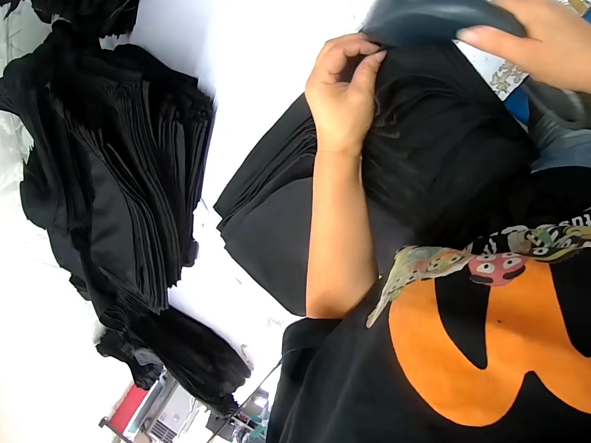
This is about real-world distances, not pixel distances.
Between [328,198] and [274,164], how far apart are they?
144 millimetres

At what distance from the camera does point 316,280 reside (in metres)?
0.349

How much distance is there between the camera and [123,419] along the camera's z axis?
324.1 cm

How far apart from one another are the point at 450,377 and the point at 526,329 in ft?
0.152

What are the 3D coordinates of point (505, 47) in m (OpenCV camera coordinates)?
(0.141, -0.134, 0.174)

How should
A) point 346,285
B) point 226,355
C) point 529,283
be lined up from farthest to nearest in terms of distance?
point 226,355 > point 346,285 > point 529,283

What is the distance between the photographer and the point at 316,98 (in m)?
0.304

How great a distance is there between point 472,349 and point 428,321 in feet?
0.092

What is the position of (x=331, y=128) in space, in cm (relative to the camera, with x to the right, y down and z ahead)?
(3.2, -9.3, 31.3)

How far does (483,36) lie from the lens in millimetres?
182

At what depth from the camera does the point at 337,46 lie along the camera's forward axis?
277 mm

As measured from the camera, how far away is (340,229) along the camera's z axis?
0.329 metres

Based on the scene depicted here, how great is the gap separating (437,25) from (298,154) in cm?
24.1

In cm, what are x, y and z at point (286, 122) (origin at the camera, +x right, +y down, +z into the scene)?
(-1.7, -13.2, 42.1)

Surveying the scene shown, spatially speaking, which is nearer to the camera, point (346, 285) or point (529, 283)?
point (529, 283)

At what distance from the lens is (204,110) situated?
0.509 meters

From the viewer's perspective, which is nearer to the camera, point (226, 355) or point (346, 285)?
point (346, 285)

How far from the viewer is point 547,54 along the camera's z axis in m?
0.152

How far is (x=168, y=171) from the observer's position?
53.8 cm

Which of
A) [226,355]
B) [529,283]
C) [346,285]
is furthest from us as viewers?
[226,355]

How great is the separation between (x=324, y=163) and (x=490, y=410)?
0.274 meters

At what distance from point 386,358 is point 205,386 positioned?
118.3cm
